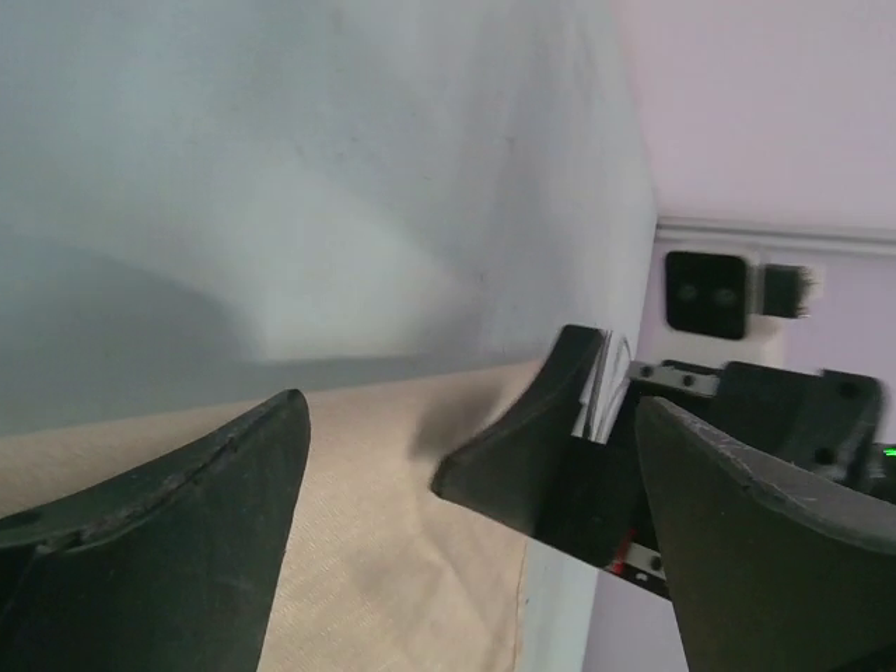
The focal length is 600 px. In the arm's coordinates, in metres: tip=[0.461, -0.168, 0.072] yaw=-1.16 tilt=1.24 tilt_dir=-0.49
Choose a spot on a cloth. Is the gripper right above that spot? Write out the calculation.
Cloth: at (399, 584)
Spot straight below the gripper: (284, 381)
Error right in the image ≈ 0.059 m
Error up in the image ≈ -0.109 m
Image right, in the arm's axes = (cos(yaw), sin(yaw)) = (cos(-1.16), sin(-1.16)) = (0.399, -0.917)
Image up, in the arm's axes = (-sin(yaw), cos(yaw)) = (0.917, 0.399)
Move = error right × image right + error up × image up = 0.059 × (0.399, -0.917) + (-0.109) × (0.917, 0.399) = (-0.076, -0.098) m
New position = tip + move = (0.461, -0.168) + (-0.076, -0.098) = (0.385, -0.266) m
Distance to move = √((-0.076)² + (-0.098)²) = 0.124 m
Lined up (within 0.02 m)? 0.124 ≥ 0.02, so no
